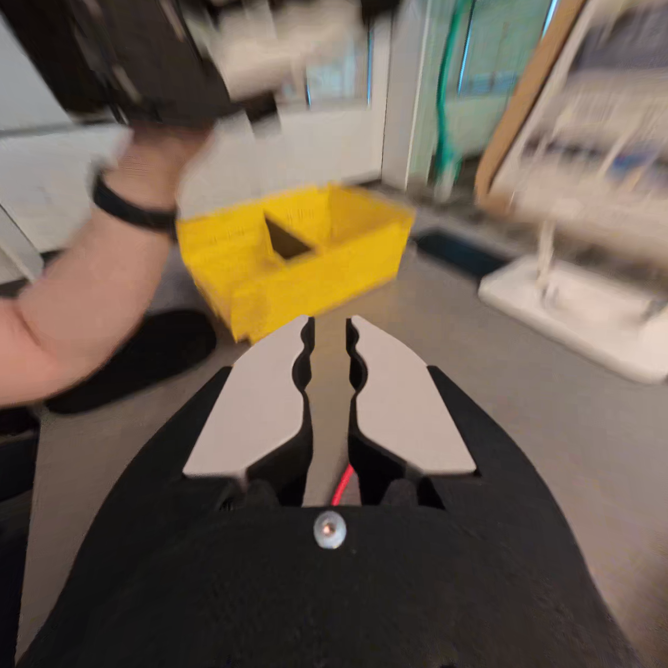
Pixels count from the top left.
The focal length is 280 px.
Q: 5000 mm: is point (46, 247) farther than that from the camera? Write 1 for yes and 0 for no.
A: 0
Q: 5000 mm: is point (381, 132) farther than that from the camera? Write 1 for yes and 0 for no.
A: 0
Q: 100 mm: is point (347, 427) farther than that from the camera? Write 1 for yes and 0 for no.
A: 1
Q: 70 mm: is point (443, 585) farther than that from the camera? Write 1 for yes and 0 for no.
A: 0
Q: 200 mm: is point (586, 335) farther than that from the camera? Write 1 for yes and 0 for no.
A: 1
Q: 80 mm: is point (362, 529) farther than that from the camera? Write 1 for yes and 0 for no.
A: 0
